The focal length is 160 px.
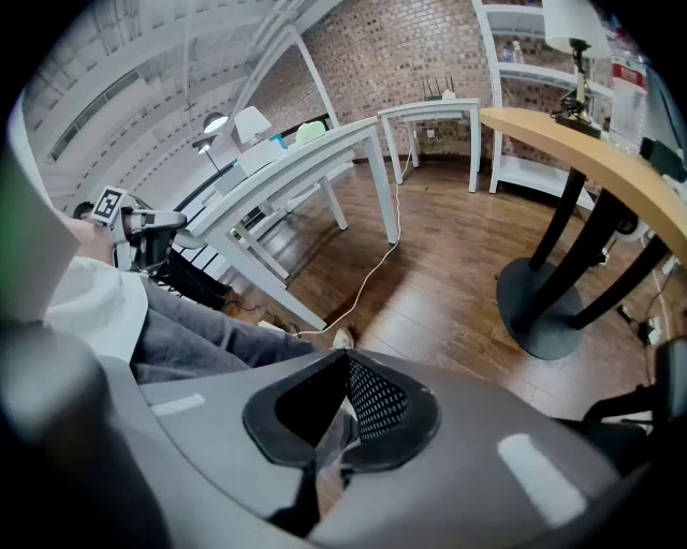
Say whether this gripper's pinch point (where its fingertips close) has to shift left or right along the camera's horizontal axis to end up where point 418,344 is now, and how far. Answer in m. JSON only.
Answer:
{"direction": "right", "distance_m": 0.340}

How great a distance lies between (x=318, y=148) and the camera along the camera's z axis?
1.493 ft

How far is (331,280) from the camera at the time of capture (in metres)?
1.09

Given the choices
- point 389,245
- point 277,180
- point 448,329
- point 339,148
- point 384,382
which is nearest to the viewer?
point 384,382

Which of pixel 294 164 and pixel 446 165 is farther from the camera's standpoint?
pixel 446 165

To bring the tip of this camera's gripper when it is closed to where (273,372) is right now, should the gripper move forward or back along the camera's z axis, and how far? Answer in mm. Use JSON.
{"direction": "back", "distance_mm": 36}

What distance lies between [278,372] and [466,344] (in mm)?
810

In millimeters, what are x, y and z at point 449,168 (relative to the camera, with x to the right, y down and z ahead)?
(1185, -1164, 1476)

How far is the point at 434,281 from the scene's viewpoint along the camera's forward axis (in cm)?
81.8

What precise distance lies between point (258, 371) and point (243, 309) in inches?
58.03

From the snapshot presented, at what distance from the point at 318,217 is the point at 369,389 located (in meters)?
1.82

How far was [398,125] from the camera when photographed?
1624 millimetres

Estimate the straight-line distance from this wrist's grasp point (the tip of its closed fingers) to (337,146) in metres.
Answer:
0.64

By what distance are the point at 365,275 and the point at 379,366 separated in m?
0.94

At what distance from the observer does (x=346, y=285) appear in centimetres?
102.0

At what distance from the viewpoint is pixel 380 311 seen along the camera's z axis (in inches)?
32.79

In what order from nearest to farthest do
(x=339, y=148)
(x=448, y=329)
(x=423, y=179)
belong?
(x=339, y=148), (x=448, y=329), (x=423, y=179)

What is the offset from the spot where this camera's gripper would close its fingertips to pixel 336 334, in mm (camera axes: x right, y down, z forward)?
(-37, 276, 702)

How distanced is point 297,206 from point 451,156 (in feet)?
6.98

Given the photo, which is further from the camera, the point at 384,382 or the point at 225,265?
the point at 225,265

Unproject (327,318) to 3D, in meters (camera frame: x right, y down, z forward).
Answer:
(-0.100, 0.282, 0.920)

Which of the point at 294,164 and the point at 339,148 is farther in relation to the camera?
the point at 339,148

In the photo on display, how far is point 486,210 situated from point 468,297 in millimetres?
791

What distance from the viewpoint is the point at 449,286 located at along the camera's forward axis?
30.17 inches

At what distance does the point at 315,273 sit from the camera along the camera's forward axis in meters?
1.19

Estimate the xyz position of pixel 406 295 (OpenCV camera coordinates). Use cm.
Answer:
(32.8, 13.2, 83.2)

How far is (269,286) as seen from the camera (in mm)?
553
